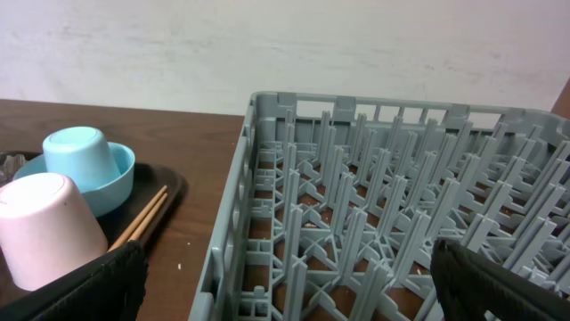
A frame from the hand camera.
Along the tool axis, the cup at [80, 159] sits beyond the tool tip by 19.4 cm.
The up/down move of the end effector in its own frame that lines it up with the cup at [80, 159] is 5.1 cm down.
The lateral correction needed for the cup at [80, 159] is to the left.
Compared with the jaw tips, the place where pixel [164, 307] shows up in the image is lower.
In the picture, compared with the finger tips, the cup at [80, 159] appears higher.
